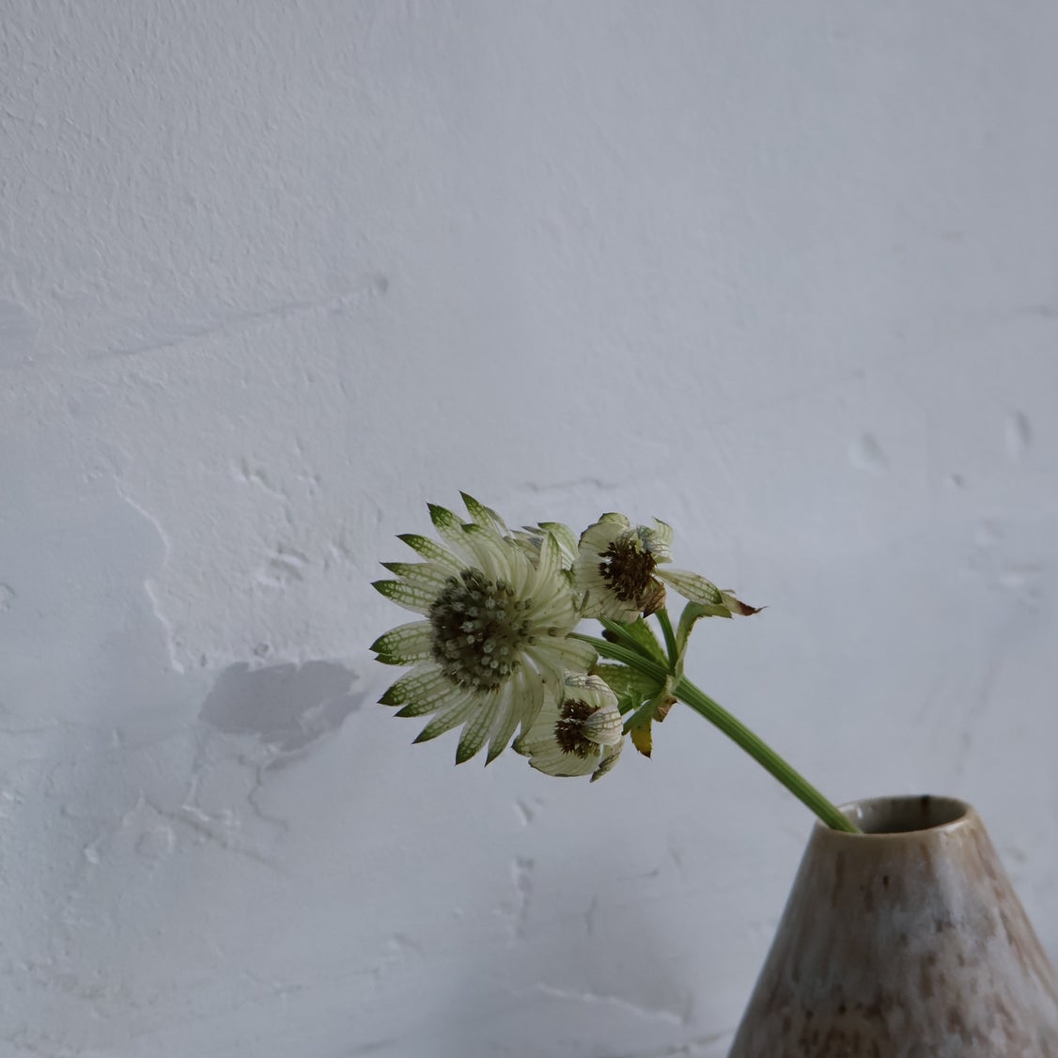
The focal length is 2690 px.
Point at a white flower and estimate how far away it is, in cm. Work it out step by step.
Position in the image: (481, 631)
Edges: (479, 503), (487, 760)
Apparent span = sqrt((487 - 479)**2 + (760 - 503)**2) = 257 px
Real span ~ 3.8 cm
Depth = focal length * real span / apparent span = 2690 * 3.8 / 257 = 39.8 cm
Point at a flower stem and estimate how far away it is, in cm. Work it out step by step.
Position in the image: (764, 755)
Edges: (676, 682), (860, 832)
Apparent span = sqrt((860 - 676)**2 + (832 - 682)**2) = 237 px
Real span ~ 3.6 cm
Depth = focal length * real span / apparent span = 2690 * 3.6 / 237 = 40.9 cm
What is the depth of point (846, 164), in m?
0.469
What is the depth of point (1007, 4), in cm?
48.3
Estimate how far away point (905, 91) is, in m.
0.474
